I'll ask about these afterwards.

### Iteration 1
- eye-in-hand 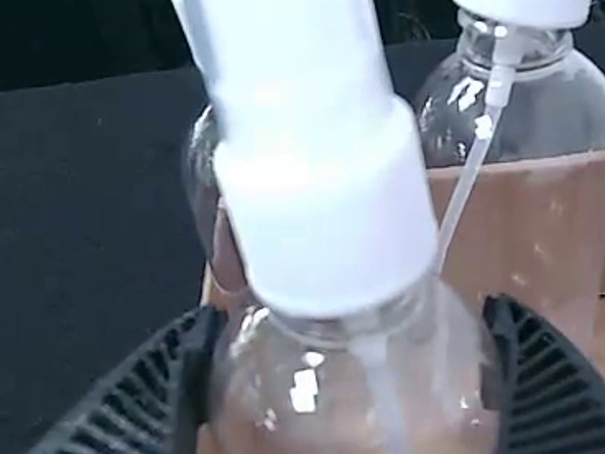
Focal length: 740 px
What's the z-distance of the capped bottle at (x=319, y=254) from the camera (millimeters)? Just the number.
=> 94

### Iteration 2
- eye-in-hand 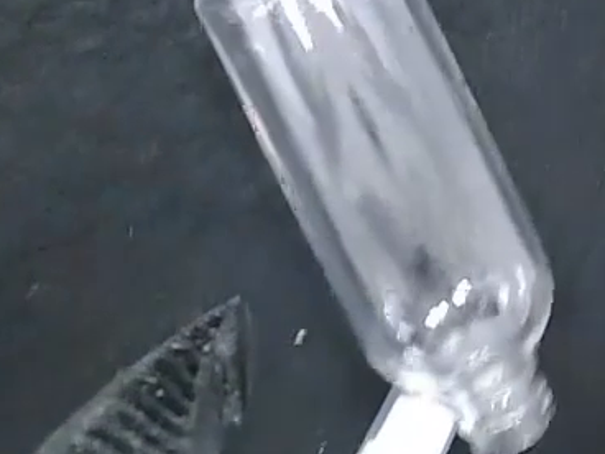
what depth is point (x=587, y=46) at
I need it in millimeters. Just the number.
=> 180

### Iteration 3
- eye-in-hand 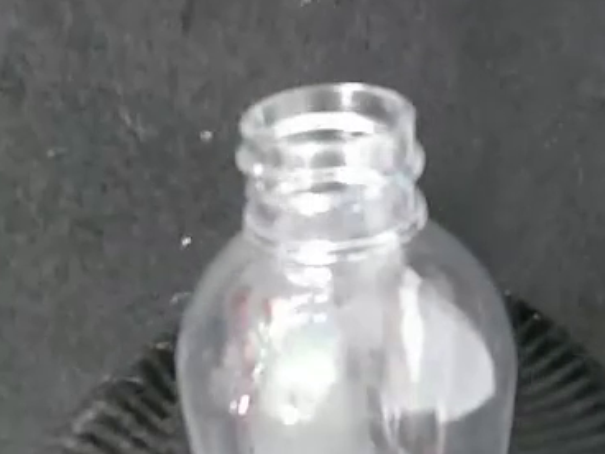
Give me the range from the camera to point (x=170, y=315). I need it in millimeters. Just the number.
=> 139
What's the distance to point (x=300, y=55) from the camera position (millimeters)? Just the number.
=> 120
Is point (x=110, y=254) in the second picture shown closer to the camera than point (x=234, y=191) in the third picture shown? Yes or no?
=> No
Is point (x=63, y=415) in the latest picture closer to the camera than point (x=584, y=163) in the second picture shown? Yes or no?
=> Yes
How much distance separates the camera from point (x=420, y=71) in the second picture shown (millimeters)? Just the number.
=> 143
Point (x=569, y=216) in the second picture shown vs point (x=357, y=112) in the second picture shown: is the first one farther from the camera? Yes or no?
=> Yes
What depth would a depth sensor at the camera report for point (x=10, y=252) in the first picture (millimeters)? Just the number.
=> 269
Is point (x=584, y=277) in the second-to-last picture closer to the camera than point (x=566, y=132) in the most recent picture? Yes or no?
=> No
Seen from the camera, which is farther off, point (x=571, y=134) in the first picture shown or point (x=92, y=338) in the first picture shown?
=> point (x=92, y=338) in the first picture shown
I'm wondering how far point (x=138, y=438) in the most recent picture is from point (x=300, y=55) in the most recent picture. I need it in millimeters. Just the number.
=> 63
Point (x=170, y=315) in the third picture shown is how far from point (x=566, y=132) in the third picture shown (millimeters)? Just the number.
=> 78
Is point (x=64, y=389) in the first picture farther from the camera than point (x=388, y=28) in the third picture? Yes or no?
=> Yes
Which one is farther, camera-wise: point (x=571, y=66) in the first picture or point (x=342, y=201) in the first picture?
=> point (x=571, y=66) in the first picture
